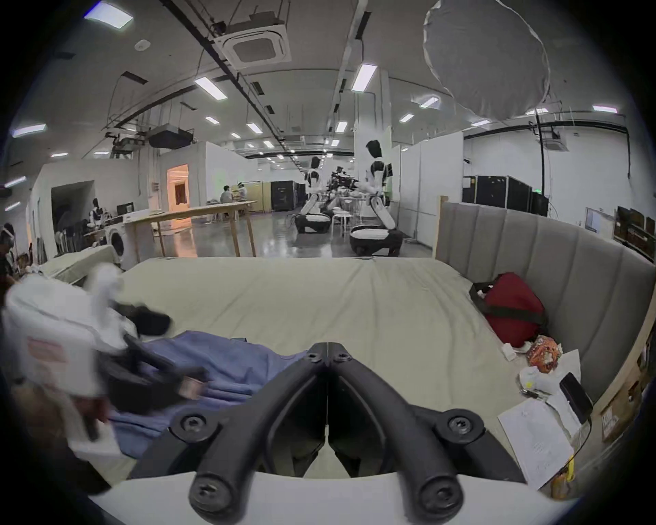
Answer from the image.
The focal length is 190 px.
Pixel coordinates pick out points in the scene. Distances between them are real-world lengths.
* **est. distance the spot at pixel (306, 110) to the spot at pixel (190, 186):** 571 cm
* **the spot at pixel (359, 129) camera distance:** 489 cm
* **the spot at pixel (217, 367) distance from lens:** 33 cm
